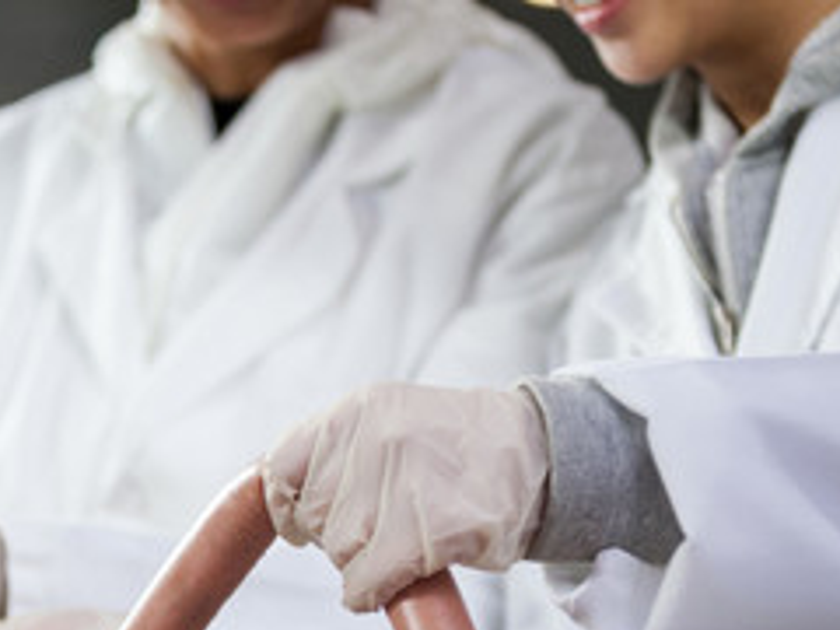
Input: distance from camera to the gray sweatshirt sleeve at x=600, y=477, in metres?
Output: about 1.199 m
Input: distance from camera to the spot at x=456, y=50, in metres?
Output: about 1.735 m
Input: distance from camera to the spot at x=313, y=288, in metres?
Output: about 1.673 m
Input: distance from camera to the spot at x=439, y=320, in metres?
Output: about 1.658 m
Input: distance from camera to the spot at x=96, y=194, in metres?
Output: about 1.791 m
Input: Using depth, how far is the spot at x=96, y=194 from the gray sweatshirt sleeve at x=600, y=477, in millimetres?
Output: about 648 mm
